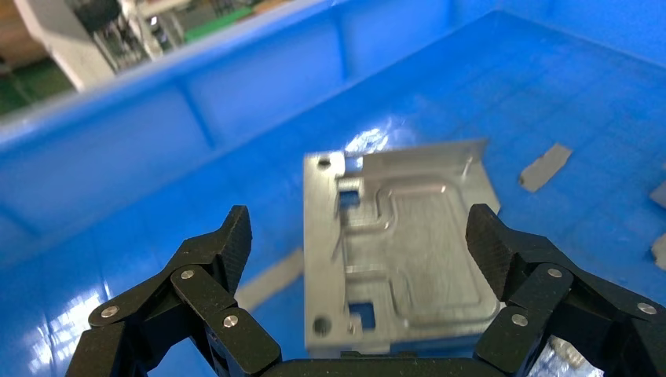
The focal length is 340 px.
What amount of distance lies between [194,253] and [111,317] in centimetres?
3.4

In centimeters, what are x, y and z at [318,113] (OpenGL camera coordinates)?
(-1.6, 8.3, -36.0)

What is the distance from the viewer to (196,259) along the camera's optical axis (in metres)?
0.12

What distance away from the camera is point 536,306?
0.09 meters

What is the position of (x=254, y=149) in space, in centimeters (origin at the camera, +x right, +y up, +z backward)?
(-8.0, 4.3, -34.1)

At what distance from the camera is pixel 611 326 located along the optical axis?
0.308ft

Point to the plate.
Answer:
(397, 252)

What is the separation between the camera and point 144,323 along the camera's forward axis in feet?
0.32

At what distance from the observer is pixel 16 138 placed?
9.53 inches

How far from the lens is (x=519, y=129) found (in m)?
0.30

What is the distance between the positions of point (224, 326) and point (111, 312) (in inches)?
1.34

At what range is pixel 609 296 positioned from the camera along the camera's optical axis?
9.6 cm

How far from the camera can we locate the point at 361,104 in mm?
358
